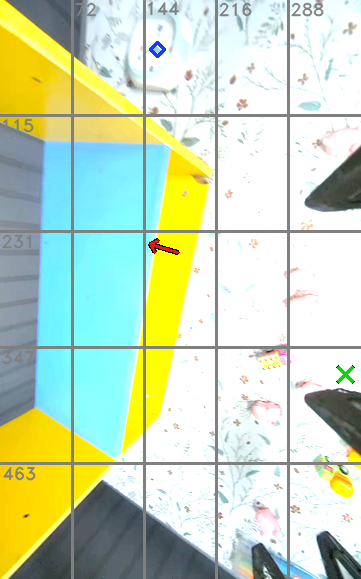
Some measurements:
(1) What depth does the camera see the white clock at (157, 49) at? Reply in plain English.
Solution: Its depth is about 39.9 centimeters.
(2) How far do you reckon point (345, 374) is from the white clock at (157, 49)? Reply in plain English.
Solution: About 57.6 centimeters, straight-line.
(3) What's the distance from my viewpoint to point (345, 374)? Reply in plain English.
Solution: Looks like 36.8 centimeters.
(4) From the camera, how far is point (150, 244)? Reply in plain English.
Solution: 32.2 centimeters from the camera.
